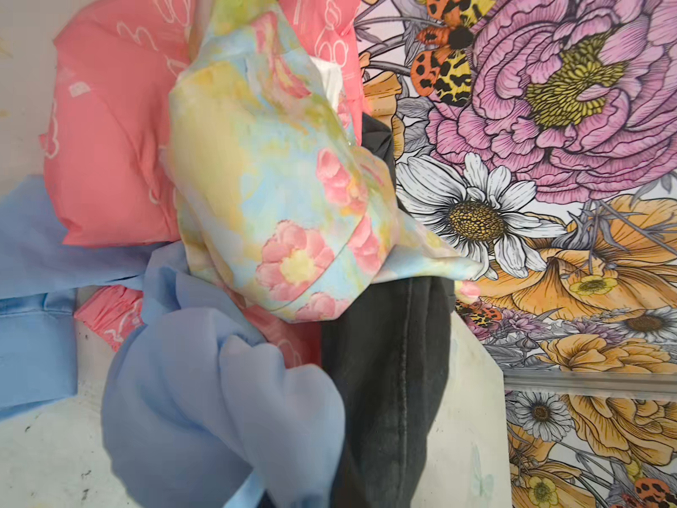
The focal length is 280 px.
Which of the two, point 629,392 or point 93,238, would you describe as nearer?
point 93,238

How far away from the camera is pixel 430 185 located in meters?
0.517

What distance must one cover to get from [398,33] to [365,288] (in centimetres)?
34.3

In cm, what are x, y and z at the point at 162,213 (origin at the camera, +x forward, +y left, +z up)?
(18.7, 12.3, 2.7)

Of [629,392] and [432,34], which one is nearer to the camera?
[432,34]

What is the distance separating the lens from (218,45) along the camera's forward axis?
152 millimetres

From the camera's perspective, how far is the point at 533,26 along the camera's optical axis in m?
0.337

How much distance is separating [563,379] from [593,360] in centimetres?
10.1

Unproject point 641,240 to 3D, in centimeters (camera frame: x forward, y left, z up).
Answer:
(49.3, -47.5, 2.1)

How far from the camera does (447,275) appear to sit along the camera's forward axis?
0.208m

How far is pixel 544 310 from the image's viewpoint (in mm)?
669

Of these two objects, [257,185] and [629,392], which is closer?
[257,185]

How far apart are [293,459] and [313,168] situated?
126 millimetres

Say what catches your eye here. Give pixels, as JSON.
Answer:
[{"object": "cloth", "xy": [221, 396]}]

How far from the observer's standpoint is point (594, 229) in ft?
1.639

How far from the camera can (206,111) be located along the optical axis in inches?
5.33

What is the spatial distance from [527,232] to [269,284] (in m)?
0.533

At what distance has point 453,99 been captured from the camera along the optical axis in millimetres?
410
